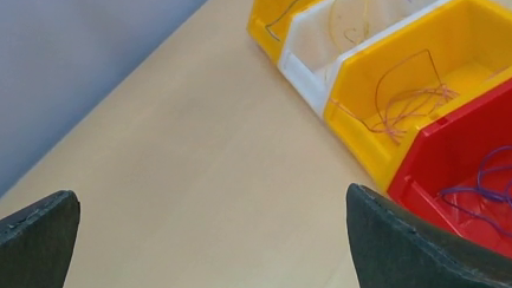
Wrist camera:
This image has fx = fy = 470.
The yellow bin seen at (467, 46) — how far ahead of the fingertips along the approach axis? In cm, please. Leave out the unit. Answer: 28.8
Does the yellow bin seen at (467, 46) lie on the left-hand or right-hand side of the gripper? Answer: right
